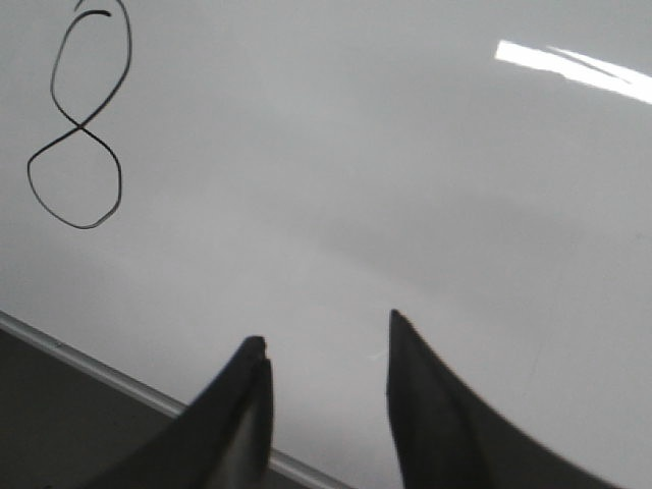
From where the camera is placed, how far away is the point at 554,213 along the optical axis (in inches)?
10.79

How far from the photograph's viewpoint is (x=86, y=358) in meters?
0.44

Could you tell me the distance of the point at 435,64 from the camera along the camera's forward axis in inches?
10.82

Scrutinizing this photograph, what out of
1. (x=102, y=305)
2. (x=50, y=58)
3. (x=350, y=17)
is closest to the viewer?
(x=350, y=17)

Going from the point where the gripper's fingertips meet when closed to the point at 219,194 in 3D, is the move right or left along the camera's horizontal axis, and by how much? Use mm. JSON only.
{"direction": "left", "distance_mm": 75}

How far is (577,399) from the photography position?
29.8 centimetres

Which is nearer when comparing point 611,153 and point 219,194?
point 611,153

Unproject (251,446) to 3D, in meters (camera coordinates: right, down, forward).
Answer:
(-0.012, 0.036, 0.085)

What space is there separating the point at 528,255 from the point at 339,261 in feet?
0.37

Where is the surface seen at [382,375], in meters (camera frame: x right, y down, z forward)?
(0.041, 0.097, 0.341)

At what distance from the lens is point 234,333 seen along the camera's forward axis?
37.8 cm

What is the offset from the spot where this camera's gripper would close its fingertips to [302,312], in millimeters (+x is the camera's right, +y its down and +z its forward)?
(-17, 24, 234)

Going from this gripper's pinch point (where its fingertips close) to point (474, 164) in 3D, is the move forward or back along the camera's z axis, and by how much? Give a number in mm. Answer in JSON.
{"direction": "forward", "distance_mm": 165}

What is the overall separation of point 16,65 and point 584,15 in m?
0.39

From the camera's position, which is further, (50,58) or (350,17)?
(50,58)

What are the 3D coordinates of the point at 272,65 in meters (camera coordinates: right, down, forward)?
(-0.031, -0.103, 0.309)

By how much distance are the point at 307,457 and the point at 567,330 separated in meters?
0.22

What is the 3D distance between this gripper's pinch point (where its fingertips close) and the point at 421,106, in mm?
203

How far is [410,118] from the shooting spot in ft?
0.94

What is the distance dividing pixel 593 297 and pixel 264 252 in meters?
0.20

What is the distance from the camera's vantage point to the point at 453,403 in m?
0.08

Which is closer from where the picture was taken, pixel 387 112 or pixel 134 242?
pixel 387 112

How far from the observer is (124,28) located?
34.2 cm

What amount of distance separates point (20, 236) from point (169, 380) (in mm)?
178

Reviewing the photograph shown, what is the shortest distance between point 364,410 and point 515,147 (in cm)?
20.4

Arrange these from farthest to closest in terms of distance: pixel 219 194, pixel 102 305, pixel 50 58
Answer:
pixel 102 305 → pixel 50 58 → pixel 219 194

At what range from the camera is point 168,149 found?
354mm
